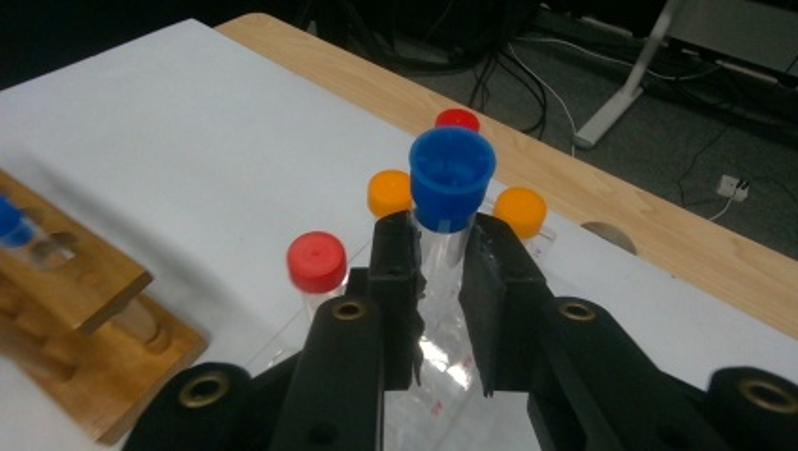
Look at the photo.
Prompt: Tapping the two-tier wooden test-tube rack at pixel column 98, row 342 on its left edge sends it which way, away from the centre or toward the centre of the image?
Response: toward the centre

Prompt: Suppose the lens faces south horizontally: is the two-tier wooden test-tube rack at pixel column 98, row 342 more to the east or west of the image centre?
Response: east

